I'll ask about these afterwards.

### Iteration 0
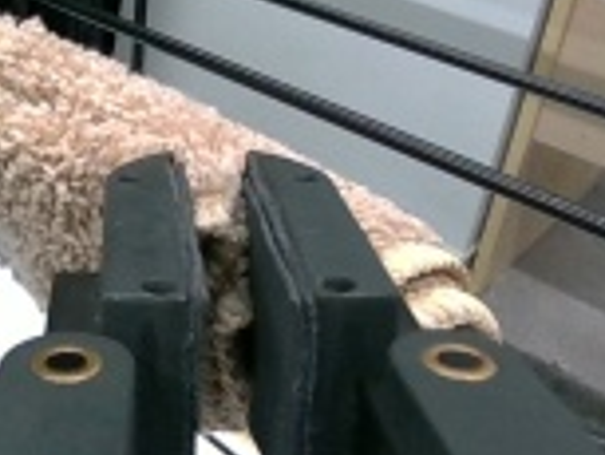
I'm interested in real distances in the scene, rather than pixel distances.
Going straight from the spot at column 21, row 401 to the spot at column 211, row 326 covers 3.4 cm.
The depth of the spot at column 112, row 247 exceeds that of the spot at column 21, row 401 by 2.0 cm.
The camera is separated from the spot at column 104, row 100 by 11.9 cm.

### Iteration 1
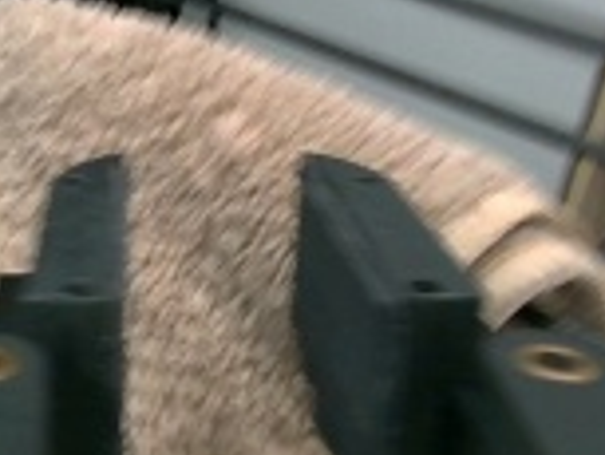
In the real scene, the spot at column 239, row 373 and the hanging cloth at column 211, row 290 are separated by 1.4 cm, point to point.
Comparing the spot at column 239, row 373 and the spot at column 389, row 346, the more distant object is the spot at column 239, row 373.
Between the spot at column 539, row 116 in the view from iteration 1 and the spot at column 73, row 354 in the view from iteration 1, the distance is 140.8 cm.
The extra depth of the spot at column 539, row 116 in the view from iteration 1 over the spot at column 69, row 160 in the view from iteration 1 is 126.0 cm.
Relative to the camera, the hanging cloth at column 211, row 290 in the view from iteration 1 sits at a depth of 13.5 cm.
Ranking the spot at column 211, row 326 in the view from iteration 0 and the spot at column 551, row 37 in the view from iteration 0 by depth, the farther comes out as the spot at column 551, row 37 in the view from iteration 0.
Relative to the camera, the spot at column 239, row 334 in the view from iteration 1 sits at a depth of 13.1 cm.
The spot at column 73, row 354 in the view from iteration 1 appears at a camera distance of 7.5 cm.
